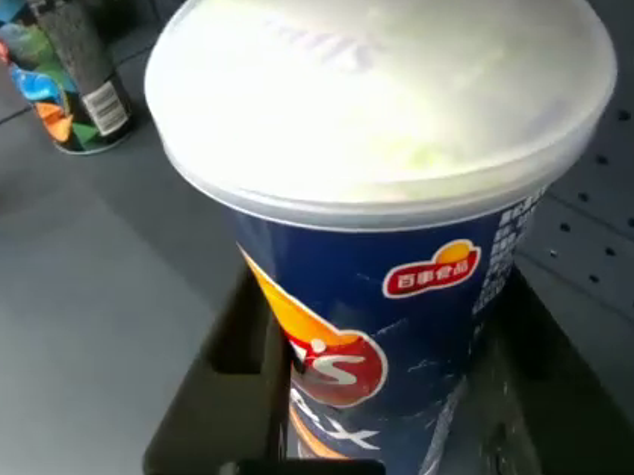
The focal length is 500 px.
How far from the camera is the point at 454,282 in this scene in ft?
0.239

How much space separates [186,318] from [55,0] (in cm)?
21.0

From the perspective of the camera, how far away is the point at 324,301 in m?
0.074

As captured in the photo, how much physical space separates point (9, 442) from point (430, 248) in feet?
0.895

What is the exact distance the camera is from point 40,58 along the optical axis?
32.4 cm

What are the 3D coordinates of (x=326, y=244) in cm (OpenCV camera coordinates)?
(0.1, 0.1, 6.4)

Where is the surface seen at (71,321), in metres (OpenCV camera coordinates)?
(-0.143, 0.050, 0.298)

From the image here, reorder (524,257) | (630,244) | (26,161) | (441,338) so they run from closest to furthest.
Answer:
(441,338), (630,244), (524,257), (26,161)

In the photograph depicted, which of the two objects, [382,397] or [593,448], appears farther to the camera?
[382,397]

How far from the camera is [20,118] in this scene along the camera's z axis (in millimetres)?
430

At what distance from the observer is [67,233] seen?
343 millimetres

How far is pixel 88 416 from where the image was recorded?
25.9 cm

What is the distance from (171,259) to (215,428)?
10.18 inches

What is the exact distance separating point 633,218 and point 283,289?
0.732ft

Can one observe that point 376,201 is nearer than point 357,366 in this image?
Yes

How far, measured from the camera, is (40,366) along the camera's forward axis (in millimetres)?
280

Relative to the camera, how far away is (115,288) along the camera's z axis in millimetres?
311

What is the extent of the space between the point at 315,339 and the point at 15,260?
315 millimetres

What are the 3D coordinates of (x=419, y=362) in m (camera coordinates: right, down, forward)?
(0.019, 0.023, 0.090)

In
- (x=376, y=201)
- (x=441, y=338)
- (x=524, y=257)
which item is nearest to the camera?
(x=376, y=201)

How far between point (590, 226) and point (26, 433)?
1.011 feet

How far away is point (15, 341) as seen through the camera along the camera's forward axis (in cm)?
29.2
